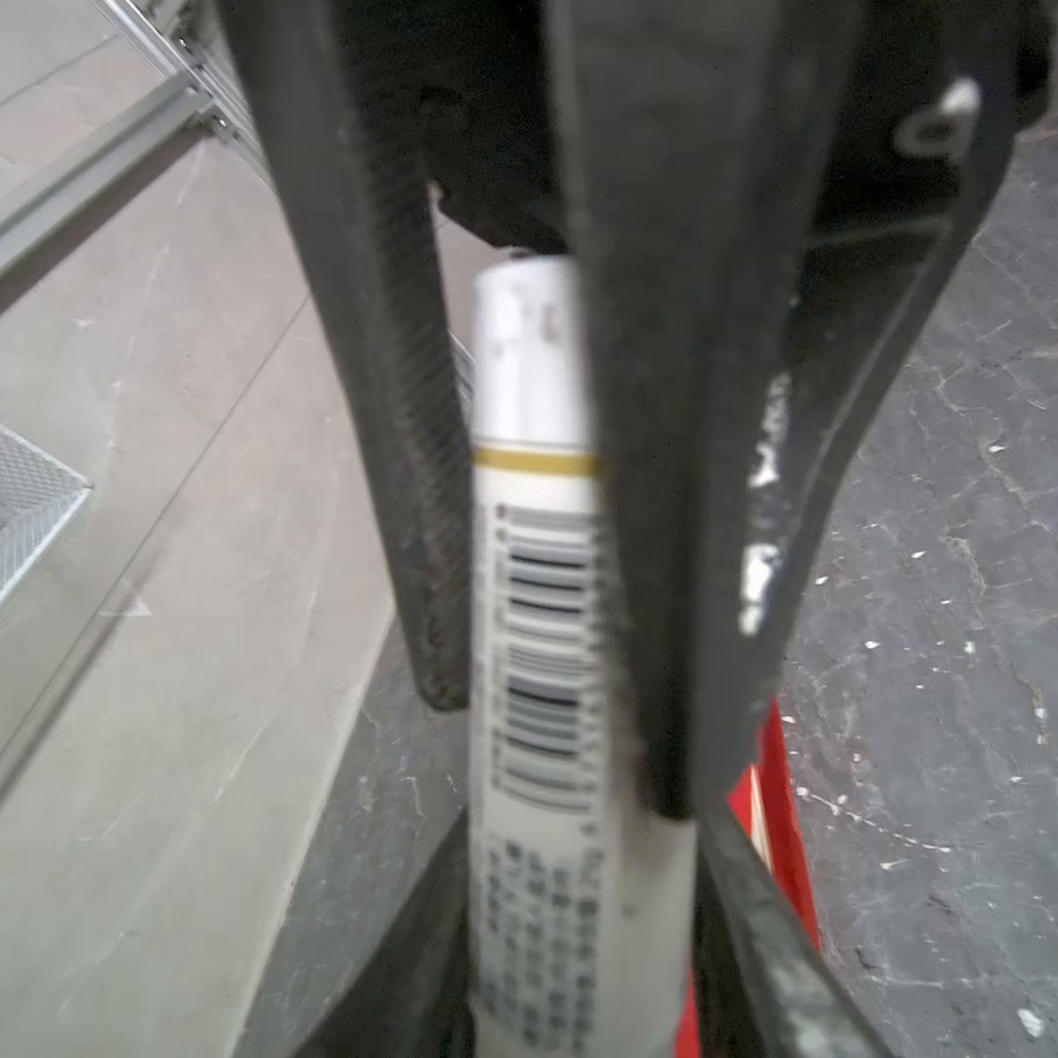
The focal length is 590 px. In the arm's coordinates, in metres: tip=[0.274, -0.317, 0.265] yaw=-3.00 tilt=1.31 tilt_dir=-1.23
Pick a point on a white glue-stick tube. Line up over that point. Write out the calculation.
White glue-stick tube: at (583, 865)
Going straight down, the gripper lands at: (953, 1009)
Offset right in the image ≈ 0.024 m, after correcting for the viewing angle (in raw pixels, the point is left of the landing spot)
Offset up in the image ≈ -0.014 m, after correcting for the viewing angle (in raw pixels, the point is above the landing spot)
Image right, in the arm's axes = (cos(yaw), sin(yaw)) = (cos(-3.00), sin(-3.00)) = (-0.990, -0.141)
Image up, in the arm's axes = (-sin(yaw), cos(yaw)) = (0.141, -0.990)
Move = offset right × image right + offset up × image up = 0.024 × (-0.990, -0.141) + (-0.014) × (0.141, -0.990) = (-0.026, 0.010) m
Target = tip + move = (0.274, -0.317) + (-0.026, 0.010) = (0.248, -0.307) m
Distance to move = √((-0.026)² + 0.010²) = 0.028 m
Lined up before the move (within 0.02 m)? 0.028 ≥ 0.02, so no
